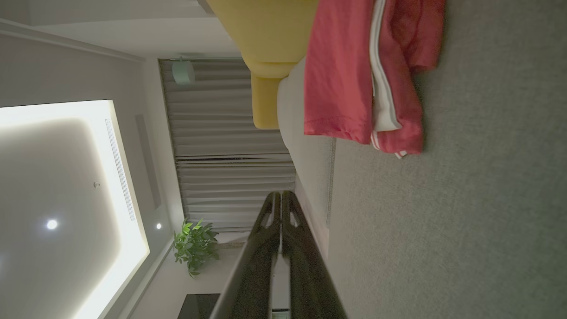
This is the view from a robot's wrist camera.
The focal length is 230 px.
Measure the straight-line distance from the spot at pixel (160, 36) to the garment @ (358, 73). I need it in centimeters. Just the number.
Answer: 242
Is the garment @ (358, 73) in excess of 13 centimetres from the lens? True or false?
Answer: True.
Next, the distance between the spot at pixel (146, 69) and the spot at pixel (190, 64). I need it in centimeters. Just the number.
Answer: 85
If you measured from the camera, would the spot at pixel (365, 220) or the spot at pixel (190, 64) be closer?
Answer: spot at pixel (365, 220)
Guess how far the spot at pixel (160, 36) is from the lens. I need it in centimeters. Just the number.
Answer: 206
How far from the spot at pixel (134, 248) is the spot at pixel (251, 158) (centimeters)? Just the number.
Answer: 221
